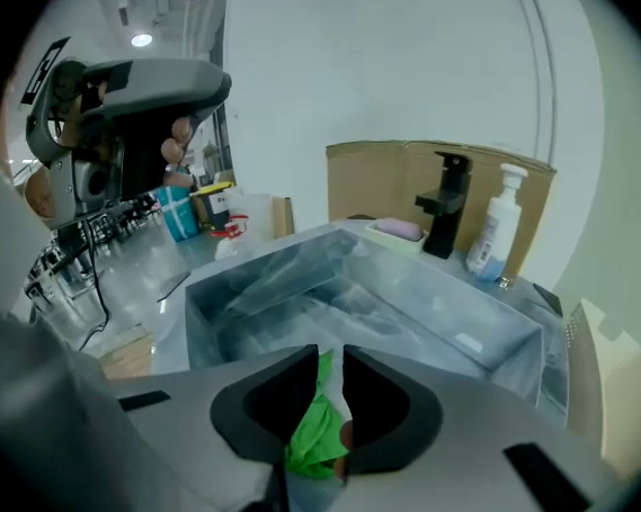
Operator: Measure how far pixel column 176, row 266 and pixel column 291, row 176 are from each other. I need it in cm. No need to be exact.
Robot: 136 cm.
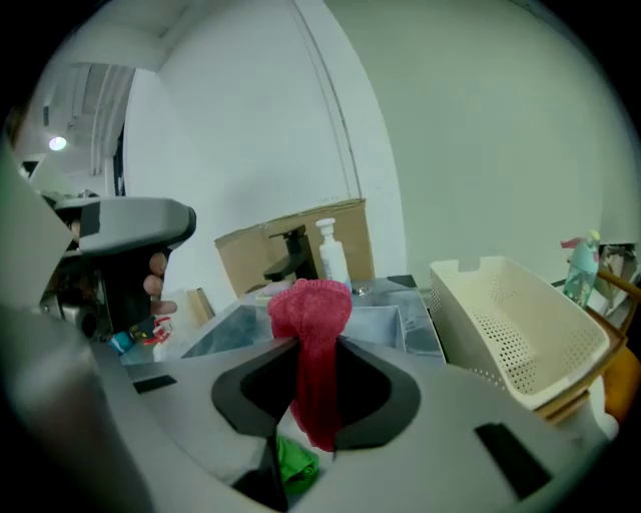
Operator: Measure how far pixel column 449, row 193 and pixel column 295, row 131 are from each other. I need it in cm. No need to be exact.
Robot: 53 cm.
